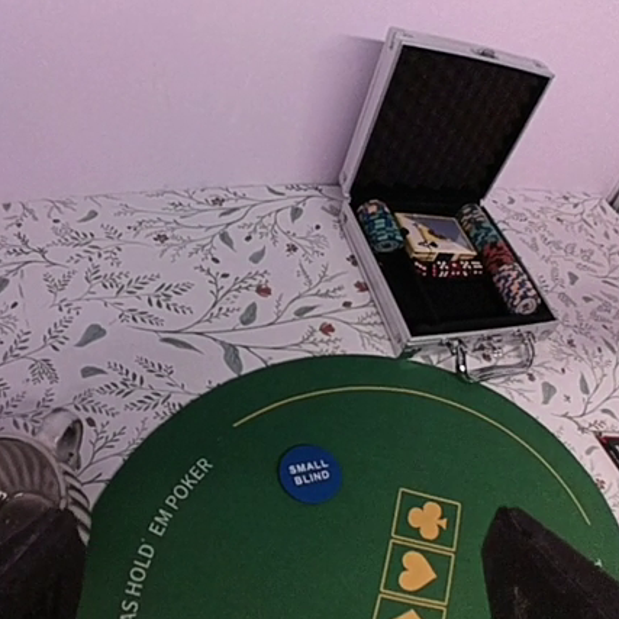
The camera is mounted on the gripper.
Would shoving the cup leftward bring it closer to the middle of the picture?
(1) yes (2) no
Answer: (2) no
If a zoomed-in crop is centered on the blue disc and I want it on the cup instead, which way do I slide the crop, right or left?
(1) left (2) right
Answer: (1) left
